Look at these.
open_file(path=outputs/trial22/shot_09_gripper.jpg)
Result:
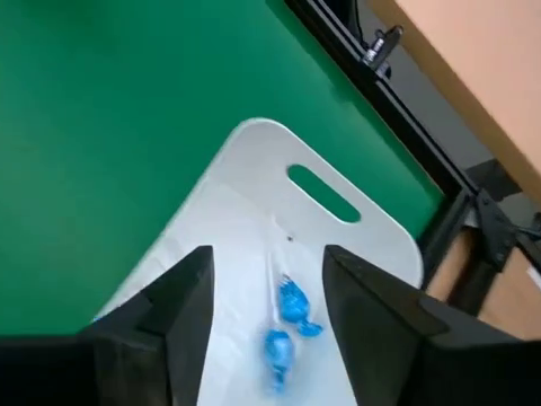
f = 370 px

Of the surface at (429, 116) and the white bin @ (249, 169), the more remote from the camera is the surface at (429, 116).
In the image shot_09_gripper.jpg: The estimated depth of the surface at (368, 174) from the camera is 342mm.
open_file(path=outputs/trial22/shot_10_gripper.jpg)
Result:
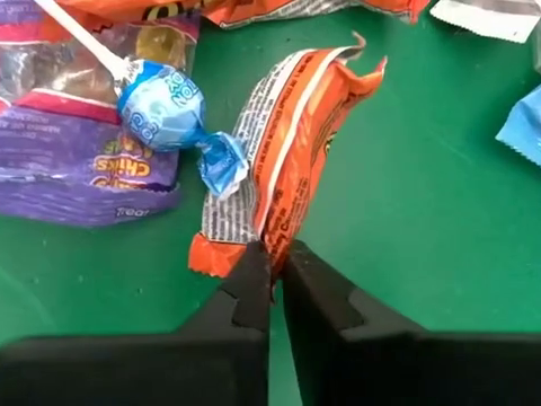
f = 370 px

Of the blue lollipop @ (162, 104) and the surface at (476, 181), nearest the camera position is the blue lollipop @ (162, 104).
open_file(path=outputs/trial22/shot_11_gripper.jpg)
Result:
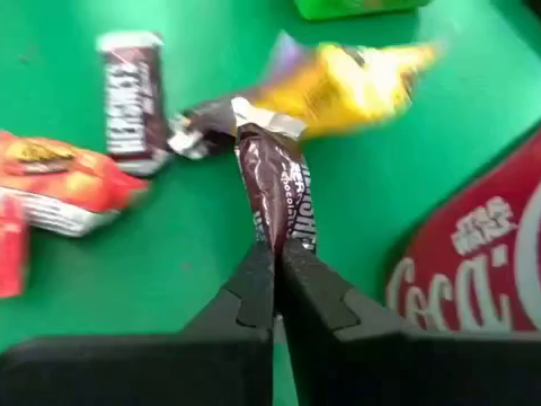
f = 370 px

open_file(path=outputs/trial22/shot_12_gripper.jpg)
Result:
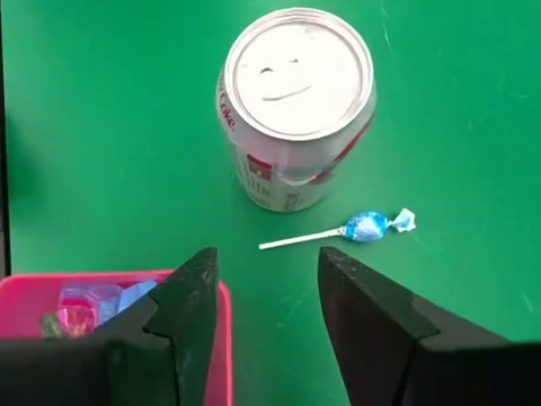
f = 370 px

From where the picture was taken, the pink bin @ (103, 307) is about 209mm away.
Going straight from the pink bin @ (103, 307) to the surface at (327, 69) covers 180mm.
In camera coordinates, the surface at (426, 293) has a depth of 239mm.
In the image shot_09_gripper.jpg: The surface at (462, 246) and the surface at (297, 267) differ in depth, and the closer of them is the surface at (297, 267).
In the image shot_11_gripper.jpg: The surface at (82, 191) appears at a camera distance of 126mm.
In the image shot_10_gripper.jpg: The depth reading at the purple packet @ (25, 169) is 82mm.
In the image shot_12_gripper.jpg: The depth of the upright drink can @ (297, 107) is 132mm.
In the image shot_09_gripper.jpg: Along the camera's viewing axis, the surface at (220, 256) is 251mm out.
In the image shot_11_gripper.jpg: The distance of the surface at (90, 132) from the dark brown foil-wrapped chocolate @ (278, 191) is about 107mm.
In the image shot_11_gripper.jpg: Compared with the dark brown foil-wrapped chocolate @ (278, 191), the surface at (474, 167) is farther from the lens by 85mm.
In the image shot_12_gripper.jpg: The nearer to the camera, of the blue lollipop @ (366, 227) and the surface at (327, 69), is the surface at (327, 69).
